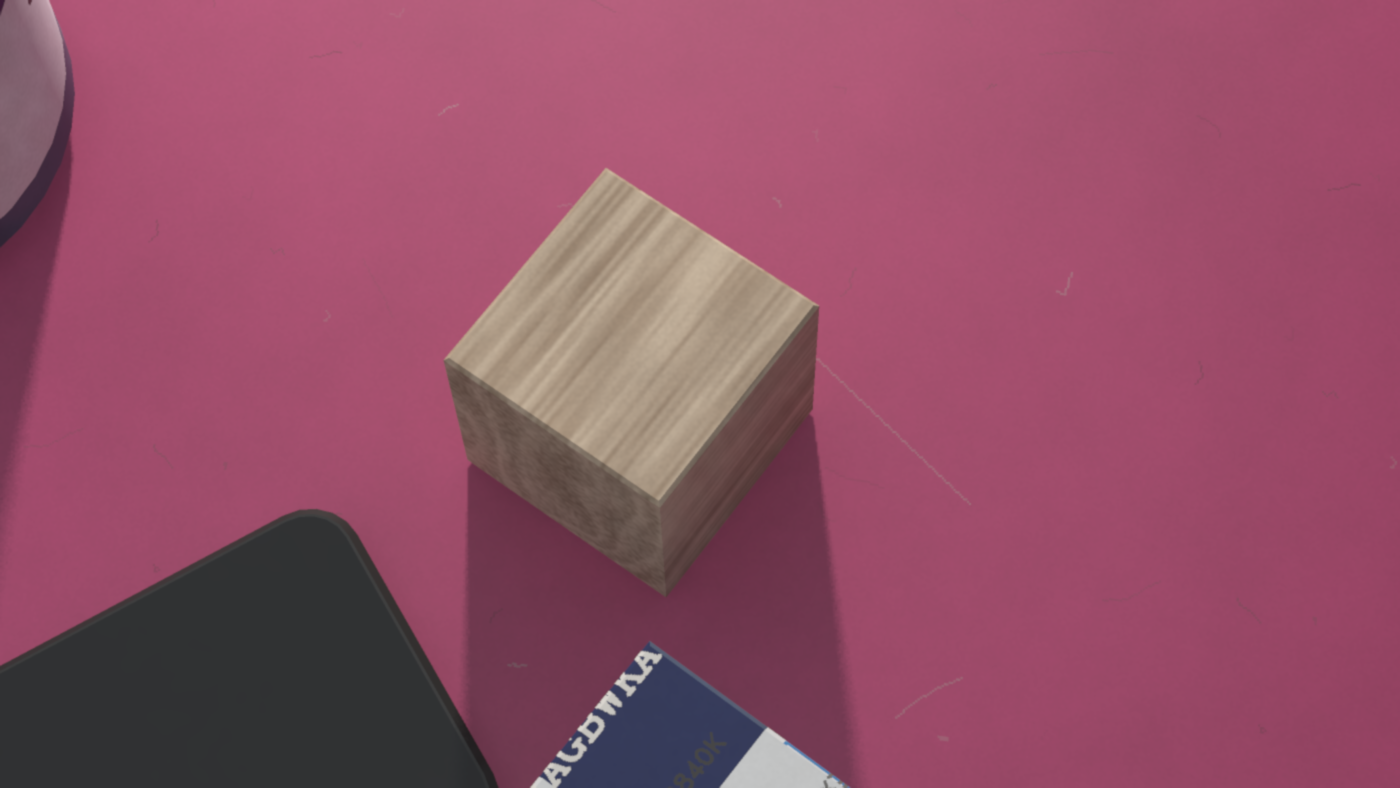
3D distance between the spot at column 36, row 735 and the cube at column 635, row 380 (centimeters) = 12
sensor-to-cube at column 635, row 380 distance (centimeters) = 43
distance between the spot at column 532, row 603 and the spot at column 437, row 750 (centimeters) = 3
